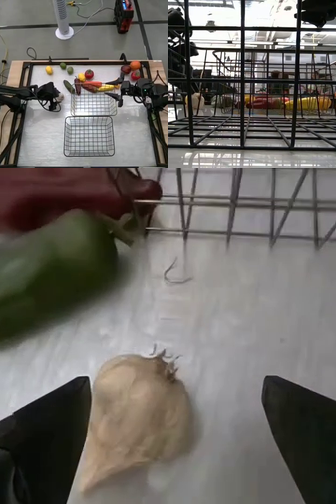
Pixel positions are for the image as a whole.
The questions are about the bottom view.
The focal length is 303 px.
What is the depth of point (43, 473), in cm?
7.1
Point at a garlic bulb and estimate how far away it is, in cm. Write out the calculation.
Location: (138, 419)
Endpoints: (103, 364), (143, 465)
Apparent size = √((143 − 103)² + (465 − 364)²) = 109 px
Real size ≈ 4.2 cm
Distance = focal length × real size / apparent size = 303 × 4.2 / 109 = 11.7 cm
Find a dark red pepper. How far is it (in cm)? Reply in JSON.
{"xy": [38, 195], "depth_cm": 17.5}
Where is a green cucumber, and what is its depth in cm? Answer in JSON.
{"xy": [19, 286], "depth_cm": 15.1}
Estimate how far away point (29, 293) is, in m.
0.15
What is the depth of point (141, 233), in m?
0.19
